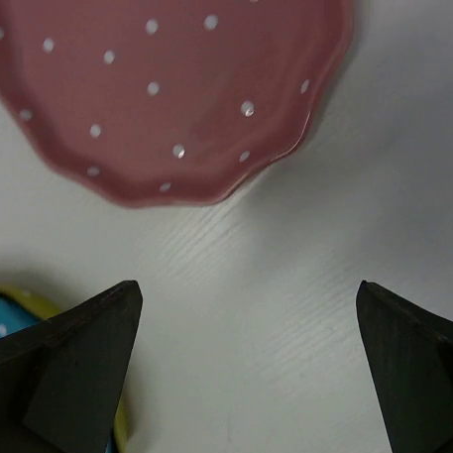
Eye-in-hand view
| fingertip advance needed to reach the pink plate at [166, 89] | 4.4 inches |
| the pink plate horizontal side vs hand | Left |
